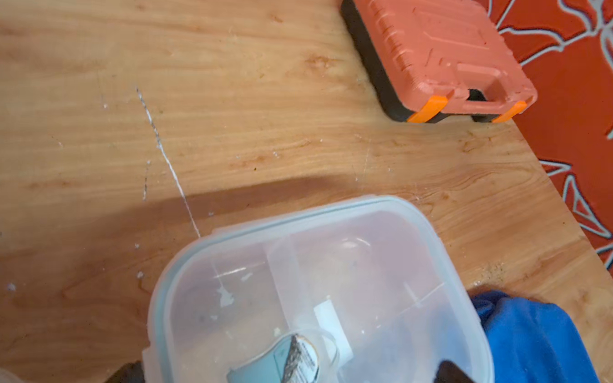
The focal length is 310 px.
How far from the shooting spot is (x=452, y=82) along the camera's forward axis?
14.75 inches

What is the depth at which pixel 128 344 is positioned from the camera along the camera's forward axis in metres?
0.171

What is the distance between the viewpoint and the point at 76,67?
229 millimetres

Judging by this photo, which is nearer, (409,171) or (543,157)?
(409,171)

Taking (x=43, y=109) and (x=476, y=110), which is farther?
(x=476, y=110)

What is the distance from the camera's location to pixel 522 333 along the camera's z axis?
28.4 cm

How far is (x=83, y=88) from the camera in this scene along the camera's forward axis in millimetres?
224

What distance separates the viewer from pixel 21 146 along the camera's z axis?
0.188m

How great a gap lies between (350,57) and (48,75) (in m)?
0.319

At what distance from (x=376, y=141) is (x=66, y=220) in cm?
29.7

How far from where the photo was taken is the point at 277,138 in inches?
11.48

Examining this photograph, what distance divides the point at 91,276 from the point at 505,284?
39.5 cm

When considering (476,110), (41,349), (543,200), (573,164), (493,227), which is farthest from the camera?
(573,164)

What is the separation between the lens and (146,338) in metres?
0.176

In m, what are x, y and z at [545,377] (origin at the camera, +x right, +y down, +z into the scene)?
(0.203, 0.150, 0.270)

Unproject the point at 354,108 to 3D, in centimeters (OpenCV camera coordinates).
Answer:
(5.5, -9.0, 36.5)

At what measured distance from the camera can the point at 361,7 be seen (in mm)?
398

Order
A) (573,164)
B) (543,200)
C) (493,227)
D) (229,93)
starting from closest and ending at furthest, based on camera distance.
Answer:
(229,93), (493,227), (543,200), (573,164)

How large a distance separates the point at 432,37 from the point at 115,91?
1.193ft

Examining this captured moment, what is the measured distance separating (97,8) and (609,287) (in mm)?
688

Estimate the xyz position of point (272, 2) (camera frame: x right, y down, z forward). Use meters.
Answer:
(-0.043, -0.214, 0.380)

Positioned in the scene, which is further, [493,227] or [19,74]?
[493,227]

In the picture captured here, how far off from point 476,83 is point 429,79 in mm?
111
